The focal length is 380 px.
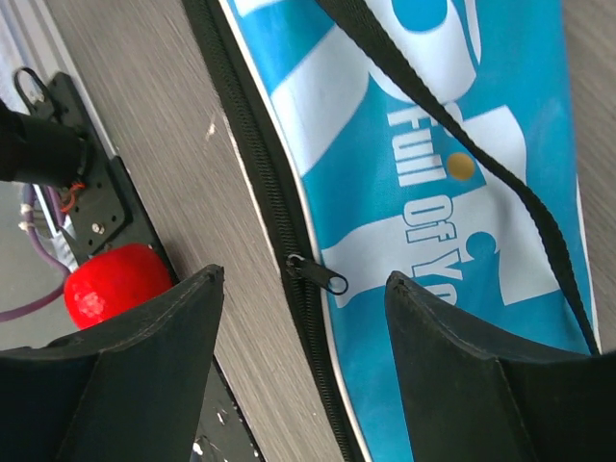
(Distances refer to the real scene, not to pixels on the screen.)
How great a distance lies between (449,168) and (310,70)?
0.221ft

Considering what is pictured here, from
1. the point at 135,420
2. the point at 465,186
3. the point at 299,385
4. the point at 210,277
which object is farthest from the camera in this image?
the point at 299,385

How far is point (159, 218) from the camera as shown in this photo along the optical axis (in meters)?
0.340

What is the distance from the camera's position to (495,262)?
16.1 centimetres

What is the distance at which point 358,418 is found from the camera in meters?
0.165

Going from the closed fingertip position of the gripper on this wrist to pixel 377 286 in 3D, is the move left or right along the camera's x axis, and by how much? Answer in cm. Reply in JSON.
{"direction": "right", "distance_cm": 3.1}

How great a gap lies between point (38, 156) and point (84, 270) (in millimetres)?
128

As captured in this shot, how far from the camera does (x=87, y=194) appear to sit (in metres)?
0.370

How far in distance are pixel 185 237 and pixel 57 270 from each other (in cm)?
18.3

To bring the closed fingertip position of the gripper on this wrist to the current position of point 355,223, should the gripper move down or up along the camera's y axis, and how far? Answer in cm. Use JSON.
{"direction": "up", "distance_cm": 2.1}

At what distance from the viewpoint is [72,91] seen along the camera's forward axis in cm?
39.1

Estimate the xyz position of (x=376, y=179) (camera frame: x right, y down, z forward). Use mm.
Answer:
(27, -20, 149)

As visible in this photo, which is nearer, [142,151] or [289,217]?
[289,217]

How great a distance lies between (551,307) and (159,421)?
159 millimetres

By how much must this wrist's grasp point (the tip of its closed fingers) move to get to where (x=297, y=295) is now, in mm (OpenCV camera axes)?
(-2, 8, 4)

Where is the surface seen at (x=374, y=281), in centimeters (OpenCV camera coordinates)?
(2.7, 2.1, 15.6)

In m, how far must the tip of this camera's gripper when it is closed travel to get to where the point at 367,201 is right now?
0.039

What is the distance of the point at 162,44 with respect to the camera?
0.347m

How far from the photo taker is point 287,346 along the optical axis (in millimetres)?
278

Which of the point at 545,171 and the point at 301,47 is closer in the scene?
the point at 301,47

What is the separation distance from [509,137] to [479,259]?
2.04 inches

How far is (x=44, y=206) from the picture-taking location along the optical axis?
0.417 meters

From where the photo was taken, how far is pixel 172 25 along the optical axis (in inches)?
13.45

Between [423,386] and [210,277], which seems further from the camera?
[210,277]

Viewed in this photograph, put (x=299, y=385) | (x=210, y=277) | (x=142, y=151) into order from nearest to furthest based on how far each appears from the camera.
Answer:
1. (x=210, y=277)
2. (x=299, y=385)
3. (x=142, y=151)

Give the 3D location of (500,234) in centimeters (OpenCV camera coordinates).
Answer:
(8.1, 0.2, 16.0)

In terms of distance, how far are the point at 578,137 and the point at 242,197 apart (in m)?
0.225
